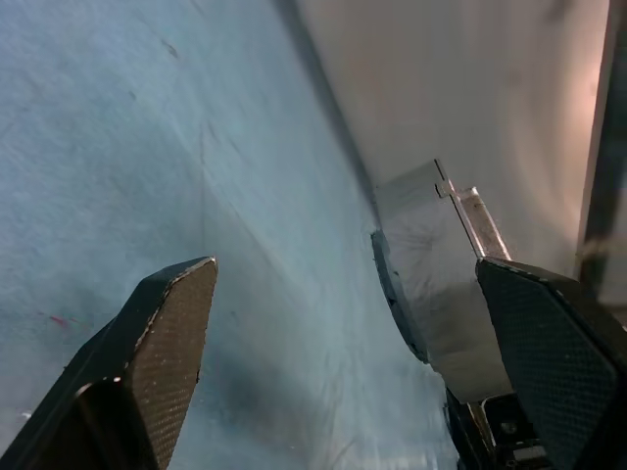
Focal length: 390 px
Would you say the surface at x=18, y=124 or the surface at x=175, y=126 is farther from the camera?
surface at x=175, y=126
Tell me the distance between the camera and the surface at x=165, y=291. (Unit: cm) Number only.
7.4
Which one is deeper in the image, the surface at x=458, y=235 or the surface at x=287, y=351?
surface at x=287, y=351
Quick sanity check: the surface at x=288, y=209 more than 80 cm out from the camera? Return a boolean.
False
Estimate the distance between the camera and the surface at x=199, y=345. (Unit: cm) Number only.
9.2
